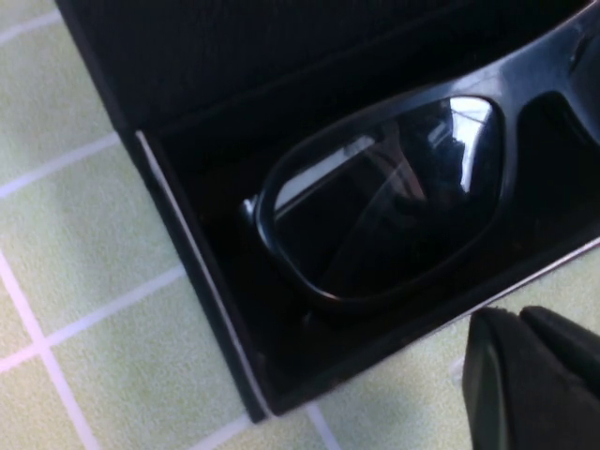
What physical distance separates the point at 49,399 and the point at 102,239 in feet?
0.13

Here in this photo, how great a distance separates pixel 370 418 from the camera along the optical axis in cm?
14.1

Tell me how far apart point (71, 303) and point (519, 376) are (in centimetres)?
10.6

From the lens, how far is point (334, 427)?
0.14 meters

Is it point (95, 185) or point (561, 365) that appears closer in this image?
point (561, 365)

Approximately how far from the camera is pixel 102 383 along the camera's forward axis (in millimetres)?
138

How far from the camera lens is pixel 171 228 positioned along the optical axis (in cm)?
14.7

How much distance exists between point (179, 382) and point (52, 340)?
3.3 cm

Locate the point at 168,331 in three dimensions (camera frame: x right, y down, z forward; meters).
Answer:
(-0.032, 0.025, 0.143)

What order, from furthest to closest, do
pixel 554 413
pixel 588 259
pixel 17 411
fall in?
pixel 588 259 > pixel 17 411 > pixel 554 413

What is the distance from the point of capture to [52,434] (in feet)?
0.44

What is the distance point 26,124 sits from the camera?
153 mm

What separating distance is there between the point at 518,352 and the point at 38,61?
143mm

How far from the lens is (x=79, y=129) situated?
15.4cm

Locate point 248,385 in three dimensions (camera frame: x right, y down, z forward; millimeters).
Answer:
(-12, 38, 140)

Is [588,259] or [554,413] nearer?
[554,413]

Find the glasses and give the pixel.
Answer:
(394, 197)

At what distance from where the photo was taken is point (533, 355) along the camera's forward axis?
0.09 m
